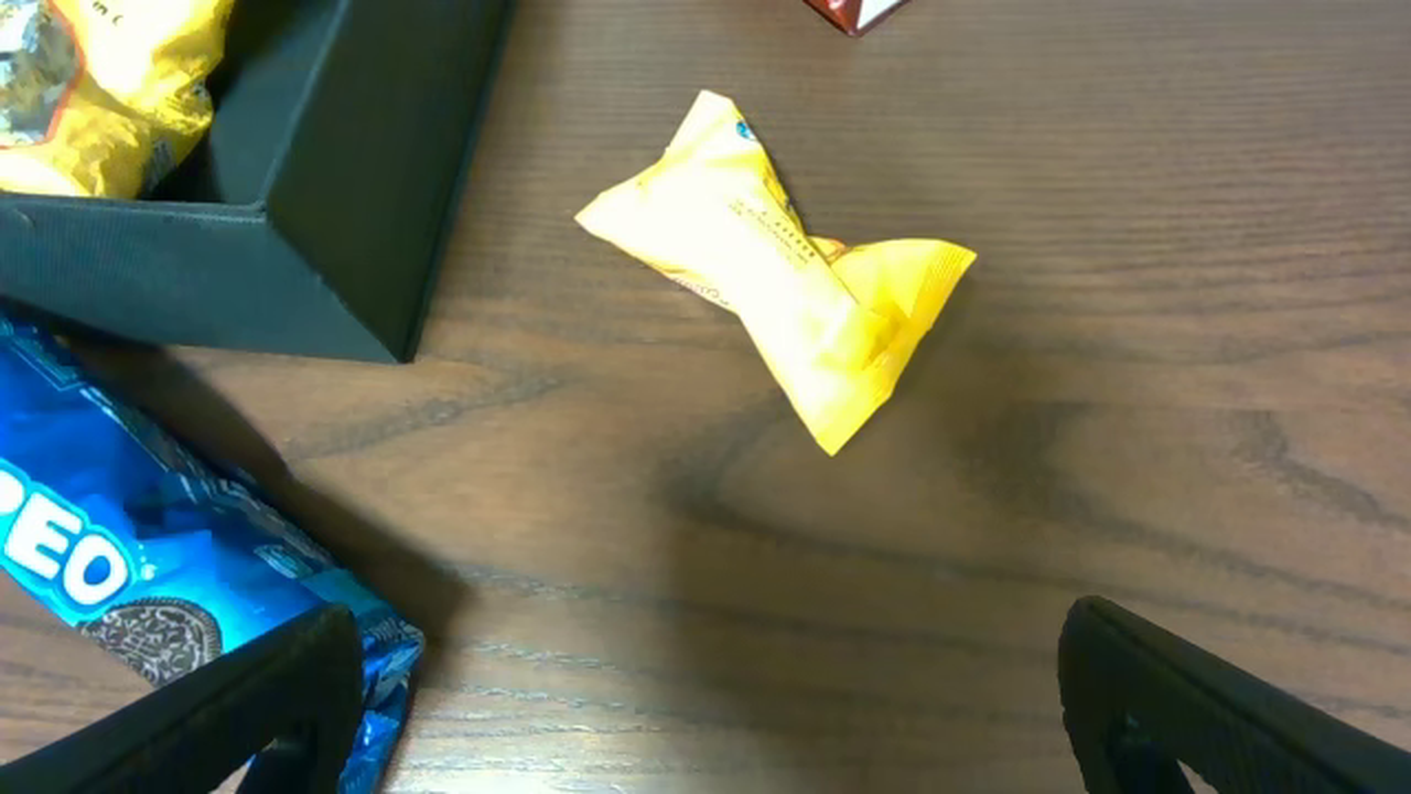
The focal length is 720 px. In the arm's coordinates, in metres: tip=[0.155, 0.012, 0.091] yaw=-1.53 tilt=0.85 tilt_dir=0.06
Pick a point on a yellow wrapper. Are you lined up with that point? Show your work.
Yellow wrapper: at (834, 305)
Spot straight below the gripper: (709, 685)
Gap right in the picture ≈ 0.034 m
Gap up in the picture ≈ 0.091 m
Picture right, in the arm's axes = (cos(yaw), sin(yaw)) = (cos(-1.53), sin(-1.53)) = (0.041, -0.999)
Picture up, in the arm's axes = (-sin(yaw), cos(yaw)) = (0.999, 0.041)
Move = gap right · picture right + gap up · picture up = 0.034 · (0.041, -0.999) + 0.091 · (0.999, 0.041) = (0.092, -0.030) m
New position = tip + move = (0.155, 0.012) + (0.092, -0.030) = (0.247, -0.018) m
Distance to move = √(0.092² + (-0.030)²) = 0.097 m
Lined up (within 0.02 m)? 0.097 ≥ 0.02, so no
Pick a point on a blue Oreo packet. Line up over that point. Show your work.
Blue Oreo packet: at (139, 532)
Spot straight below the gripper: (709, 685)
Gap right in the picture ≈ -0.134 m
Gap up in the picture ≈ 0.030 m
Picture right, in the arm's axes = (cos(yaw), sin(yaw)) = (cos(-1.53), sin(-1.53)) = (0.041, -0.999)
Picture up, in the arm's axes = (-sin(yaw), cos(yaw)) = (0.999, 0.041)
Move = gap right · picture right + gap up · picture up = -0.134 · (0.041, -0.999) + 0.030 · (0.999, 0.041) = (0.024, 0.135) m
New position = tip + move = (0.155, 0.012) + (0.024, 0.135) = (0.179, 0.147) m
Distance to move = √(0.024² + 0.135²) = 0.137 m
Lined up before moving (within 0.02 m)? 0.137 ≥ 0.02, so no
